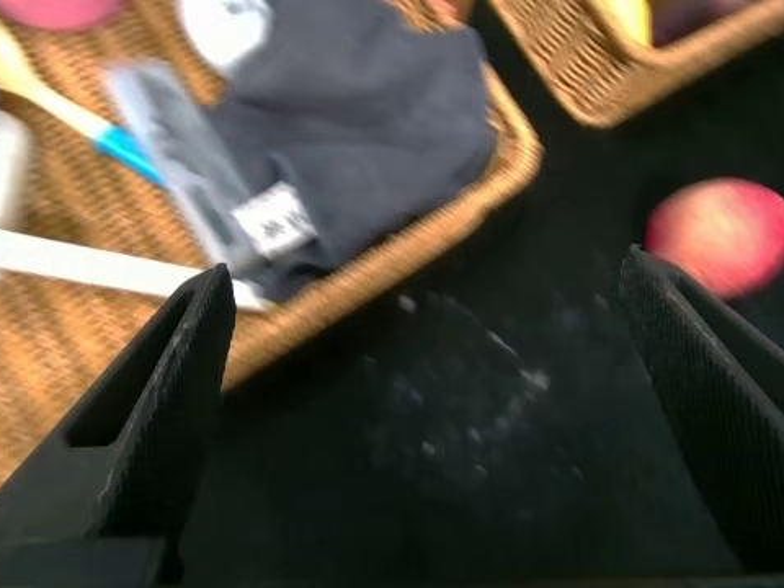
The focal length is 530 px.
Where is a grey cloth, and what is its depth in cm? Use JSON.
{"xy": [348, 116], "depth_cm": 26.5}
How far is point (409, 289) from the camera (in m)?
0.303
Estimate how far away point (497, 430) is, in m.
0.293
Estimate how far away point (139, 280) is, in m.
0.241
